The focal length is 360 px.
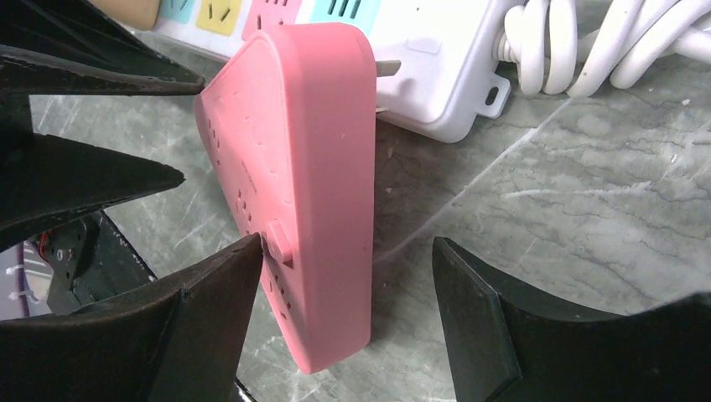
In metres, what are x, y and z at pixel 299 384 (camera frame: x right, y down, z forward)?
(-0.033, 0.099, 0.194)

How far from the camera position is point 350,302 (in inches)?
5.53

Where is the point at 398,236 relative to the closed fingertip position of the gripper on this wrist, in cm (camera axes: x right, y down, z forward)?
(2.2, -0.2, 1.7)

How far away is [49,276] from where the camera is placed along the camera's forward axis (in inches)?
14.37

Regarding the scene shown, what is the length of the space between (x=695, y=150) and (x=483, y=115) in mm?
67

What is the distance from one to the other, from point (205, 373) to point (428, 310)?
93 mm

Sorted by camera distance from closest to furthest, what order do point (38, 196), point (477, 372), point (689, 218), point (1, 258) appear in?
point (477, 372) < point (689, 218) < point (38, 196) < point (1, 258)

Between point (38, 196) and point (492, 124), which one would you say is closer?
point (492, 124)

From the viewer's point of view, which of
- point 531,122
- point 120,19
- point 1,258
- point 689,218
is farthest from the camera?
point 1,258

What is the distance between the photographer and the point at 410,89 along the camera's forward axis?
133 mm

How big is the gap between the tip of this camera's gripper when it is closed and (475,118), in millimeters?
74

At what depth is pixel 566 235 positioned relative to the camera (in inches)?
5.18

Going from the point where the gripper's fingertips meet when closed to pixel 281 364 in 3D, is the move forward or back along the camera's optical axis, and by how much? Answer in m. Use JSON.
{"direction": "forward", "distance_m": 0.052}

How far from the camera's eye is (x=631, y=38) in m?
0.101

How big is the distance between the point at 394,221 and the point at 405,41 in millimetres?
77

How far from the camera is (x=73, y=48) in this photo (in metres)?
0.147

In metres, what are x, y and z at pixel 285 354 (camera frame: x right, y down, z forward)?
(-0.042, 0.085, 0.199)

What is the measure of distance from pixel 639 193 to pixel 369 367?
0.131m

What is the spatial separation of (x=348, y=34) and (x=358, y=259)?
7.5cm

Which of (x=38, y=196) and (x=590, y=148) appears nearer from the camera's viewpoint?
(x=590, y=148)

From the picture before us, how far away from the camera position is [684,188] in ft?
0.377

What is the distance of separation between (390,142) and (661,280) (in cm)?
11.3

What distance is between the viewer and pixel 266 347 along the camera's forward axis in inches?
8.16

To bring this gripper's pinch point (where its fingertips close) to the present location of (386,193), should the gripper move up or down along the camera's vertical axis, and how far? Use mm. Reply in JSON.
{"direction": "up", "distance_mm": 22}

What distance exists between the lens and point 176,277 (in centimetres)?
9.9

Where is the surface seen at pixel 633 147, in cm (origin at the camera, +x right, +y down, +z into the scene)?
(9.2, -1.7, 12.2)

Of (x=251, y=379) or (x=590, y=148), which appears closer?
(x=590, y=148)
